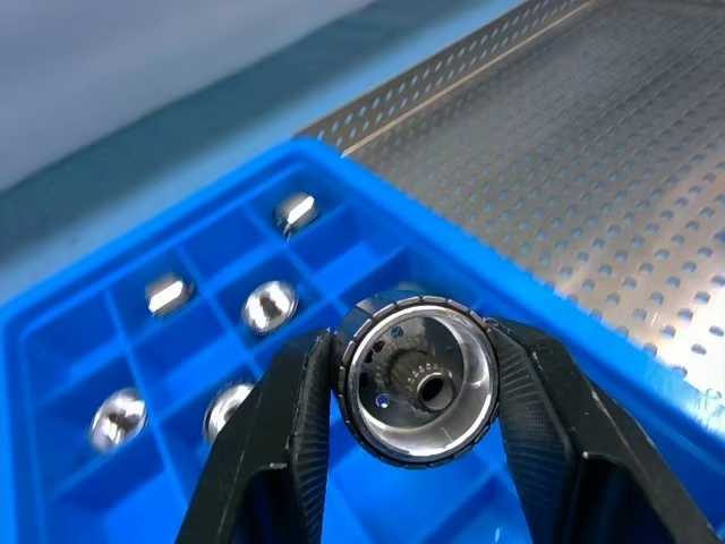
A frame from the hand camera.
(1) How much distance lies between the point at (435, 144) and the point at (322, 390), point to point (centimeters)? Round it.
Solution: It's about 33 cm.
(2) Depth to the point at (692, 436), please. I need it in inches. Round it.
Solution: Around 6 in.
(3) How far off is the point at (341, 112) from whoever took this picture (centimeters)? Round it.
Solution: Its depth is about 40 cm.
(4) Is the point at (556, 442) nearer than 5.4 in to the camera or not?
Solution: Yes
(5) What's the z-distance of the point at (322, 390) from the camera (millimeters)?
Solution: I'd estimate 90 mm.
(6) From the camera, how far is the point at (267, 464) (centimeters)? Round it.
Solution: It's about 6 cm away.
